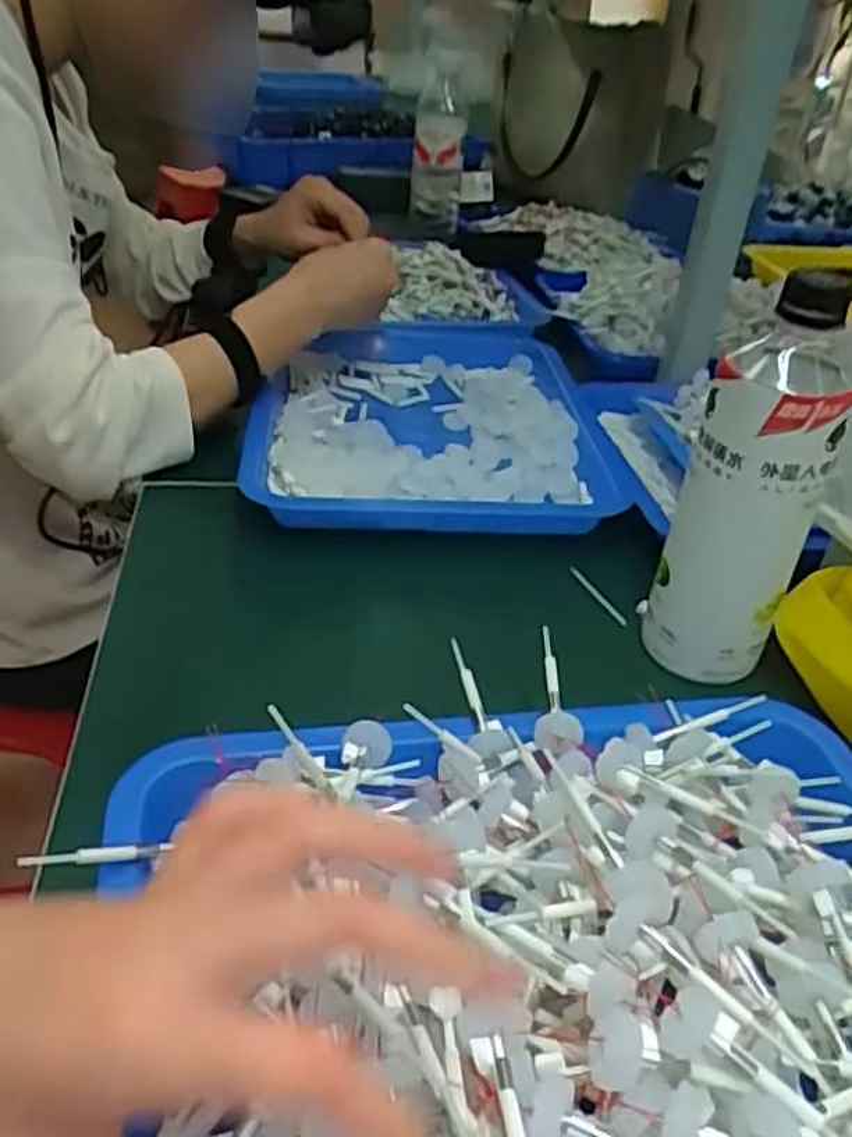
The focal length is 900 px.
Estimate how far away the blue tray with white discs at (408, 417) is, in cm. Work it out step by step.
Opposite edges: (236, 483), (622, 493)
Real span ≈ 30.7 cm
Apparent span = √((622 − 236)² + (493 − 483)²) = 386 px
Depth = focal length × real span ÷ apparent span = 900 × 30.7 ÷ 386 = 71.6 cm
